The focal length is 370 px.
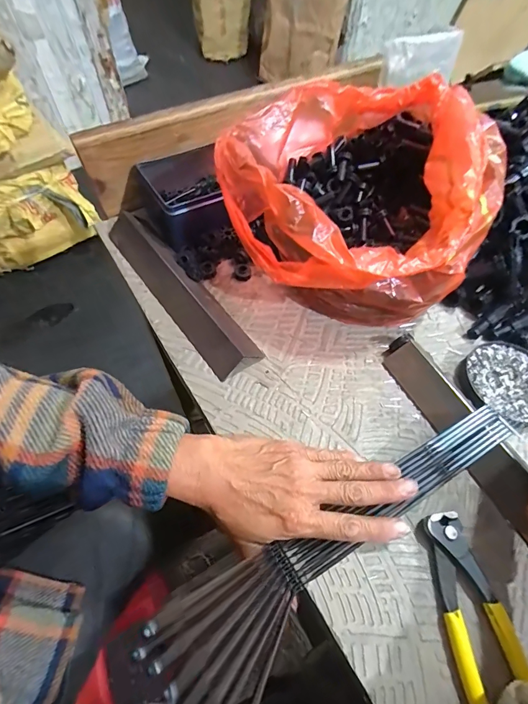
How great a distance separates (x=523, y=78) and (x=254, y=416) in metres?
0.64

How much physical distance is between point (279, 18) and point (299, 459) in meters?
2.82

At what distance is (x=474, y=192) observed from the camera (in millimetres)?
313

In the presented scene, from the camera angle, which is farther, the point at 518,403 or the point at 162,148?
the point at 162,148

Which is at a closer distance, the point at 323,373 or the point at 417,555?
the point at 417,555

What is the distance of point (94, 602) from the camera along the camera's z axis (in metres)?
0.43

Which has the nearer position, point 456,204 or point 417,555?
point 417,555

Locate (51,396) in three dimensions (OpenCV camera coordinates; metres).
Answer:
(-0.154, 0.032, 0.266)

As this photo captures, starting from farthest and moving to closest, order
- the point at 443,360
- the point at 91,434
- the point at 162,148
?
the point at 162,148 → the point at 443,360 → the point at 91,434

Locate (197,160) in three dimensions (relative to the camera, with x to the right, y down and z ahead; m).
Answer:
(-0.083, -0.240, 0.457)

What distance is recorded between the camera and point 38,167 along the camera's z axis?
4.428 feet

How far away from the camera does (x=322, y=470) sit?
286 mm

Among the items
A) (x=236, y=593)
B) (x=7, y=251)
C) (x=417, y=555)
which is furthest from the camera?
(x=7, y=251)

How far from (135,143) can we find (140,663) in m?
1.07

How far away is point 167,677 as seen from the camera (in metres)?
0.85

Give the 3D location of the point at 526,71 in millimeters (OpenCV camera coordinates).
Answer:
(384, -412, 535)

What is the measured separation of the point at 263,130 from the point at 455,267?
0.744ft

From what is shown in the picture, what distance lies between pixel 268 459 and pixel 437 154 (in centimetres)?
33.6

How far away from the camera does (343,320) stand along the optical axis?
394 mm

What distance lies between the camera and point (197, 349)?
1.174 feet

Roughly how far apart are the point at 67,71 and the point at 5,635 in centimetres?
213.0

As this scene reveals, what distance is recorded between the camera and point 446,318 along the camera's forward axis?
1.336 feet

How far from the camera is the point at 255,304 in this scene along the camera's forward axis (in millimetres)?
398
